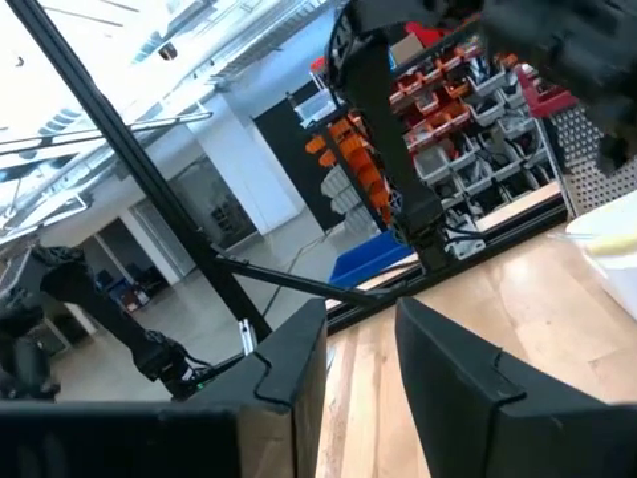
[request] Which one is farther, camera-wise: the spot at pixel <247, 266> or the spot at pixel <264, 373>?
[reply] The spot at pixel <247, 266> is more distant.
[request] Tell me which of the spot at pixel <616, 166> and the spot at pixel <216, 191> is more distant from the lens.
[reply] Looks like the spot at pixel <216, 191>.
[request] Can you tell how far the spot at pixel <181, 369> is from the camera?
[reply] About 0.934 meters from the camera.
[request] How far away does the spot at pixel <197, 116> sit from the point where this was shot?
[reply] Depth: 5.292 meters.
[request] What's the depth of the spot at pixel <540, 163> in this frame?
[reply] Roughly 2.280 meters.
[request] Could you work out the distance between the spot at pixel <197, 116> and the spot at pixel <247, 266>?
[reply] Around 4.934 meters, point to point.
